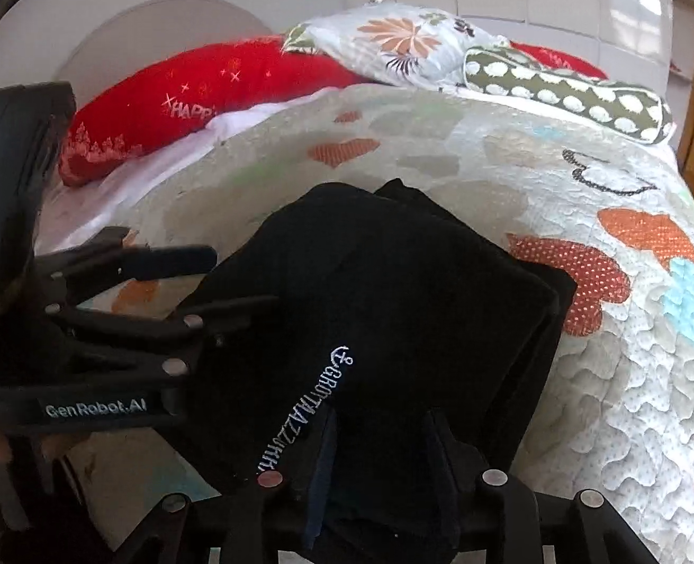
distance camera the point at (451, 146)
35.1cm
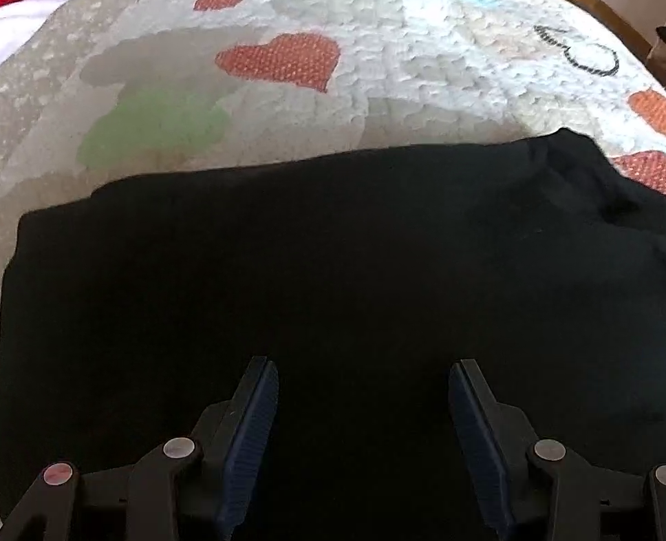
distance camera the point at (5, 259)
16.8cm
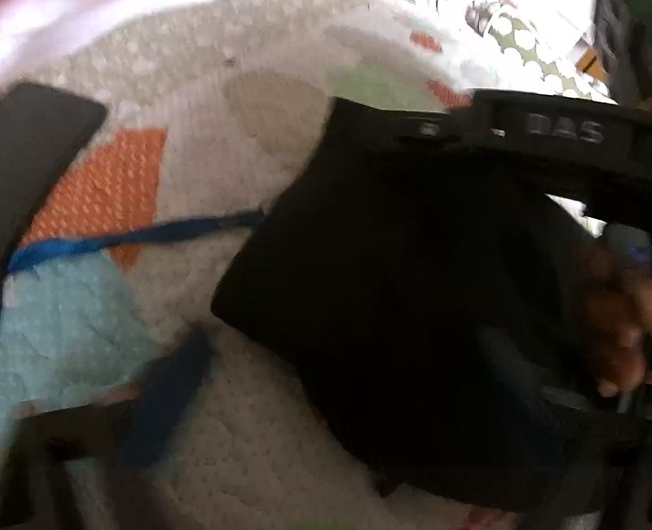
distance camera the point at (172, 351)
10.4cm
